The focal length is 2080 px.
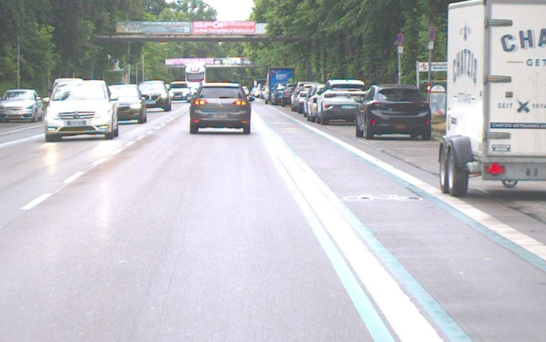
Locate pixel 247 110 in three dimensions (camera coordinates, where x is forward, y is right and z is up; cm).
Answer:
(5802, -71, 169)

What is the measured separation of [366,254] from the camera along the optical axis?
58.3 ft

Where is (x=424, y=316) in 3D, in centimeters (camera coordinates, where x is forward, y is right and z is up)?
(1317, 96, -91)

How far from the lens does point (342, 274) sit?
1589cm

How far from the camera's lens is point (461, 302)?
1397 centimetres

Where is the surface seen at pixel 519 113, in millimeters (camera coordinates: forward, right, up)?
(25478, 3006, 697)

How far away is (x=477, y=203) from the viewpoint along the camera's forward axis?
2558cm

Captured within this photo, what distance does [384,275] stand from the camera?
15969 millimetres

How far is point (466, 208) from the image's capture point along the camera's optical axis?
80.7 ft

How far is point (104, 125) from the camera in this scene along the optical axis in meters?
53.9

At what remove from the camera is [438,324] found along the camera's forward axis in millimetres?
12745

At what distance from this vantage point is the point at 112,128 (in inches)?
2135
